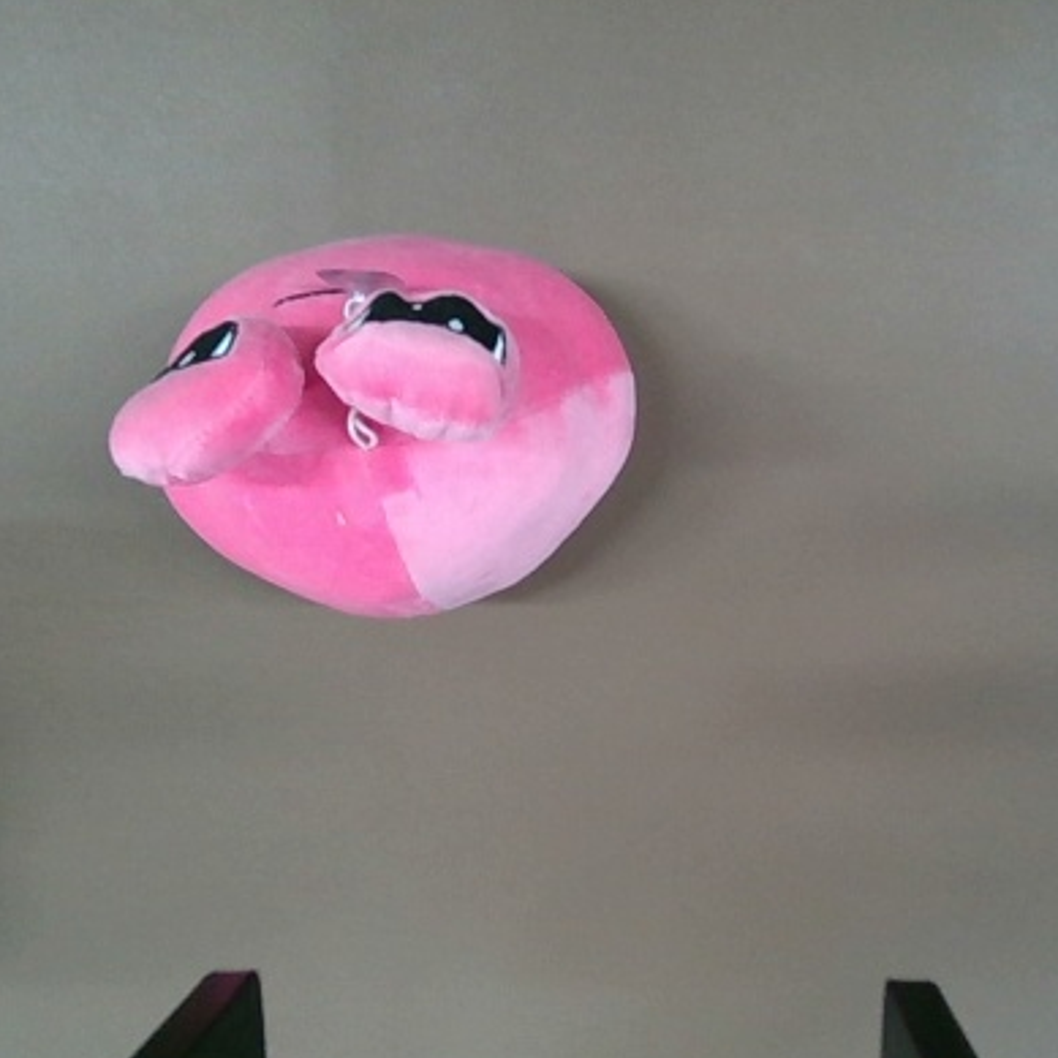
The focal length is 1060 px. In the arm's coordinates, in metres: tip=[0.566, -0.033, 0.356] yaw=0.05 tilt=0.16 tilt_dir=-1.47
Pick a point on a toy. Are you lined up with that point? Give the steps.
Toy: pixel (384, 422)
Spot straight below the gripper: (617, 540)
Offset right in the picture ≈ -0.063 m
Offset up in the picture ≈ 0.074 m
Picture right, in the arm's axes = (cos(yaw), sin(yaw)) = (cos(0.05), sin(0.05)) = (0.999, 0.050)
Picture up, in the arm's axes = (-sin(yaw), cos(yaw)) = (-0.050, 0.999)
Move = offset right × picture right + offset up × picture up = -0.063 × (0.999, 0.050) + 0.074 × (-0.050, 0.999) = (-0.067, 0.071) m
Goal = tip + move = (0.566, -0.033) + (-0.067, 0.071) = (0.499, 0.038) m
Distance to move = √((-0.067)² + 0.071²) = 0.098 m
Lined up (within 0.02 m)? 0.098 ≥ 0.02, so no
